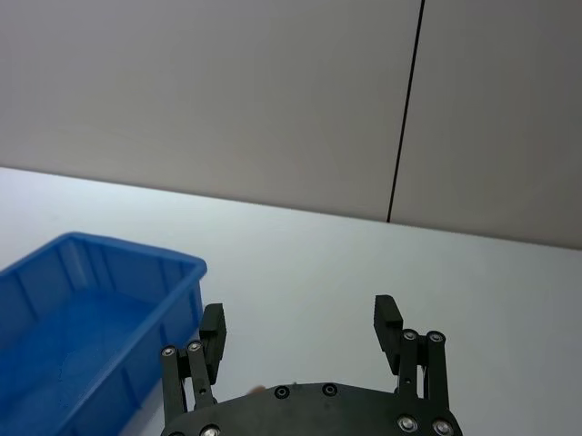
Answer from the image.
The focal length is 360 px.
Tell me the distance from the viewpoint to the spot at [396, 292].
42 cm.
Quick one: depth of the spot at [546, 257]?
47 cm.
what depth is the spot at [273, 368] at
33 cm.
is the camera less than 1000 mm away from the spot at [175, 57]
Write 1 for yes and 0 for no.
1
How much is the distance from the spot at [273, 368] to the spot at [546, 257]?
39 cm.
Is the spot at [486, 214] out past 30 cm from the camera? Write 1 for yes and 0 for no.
1
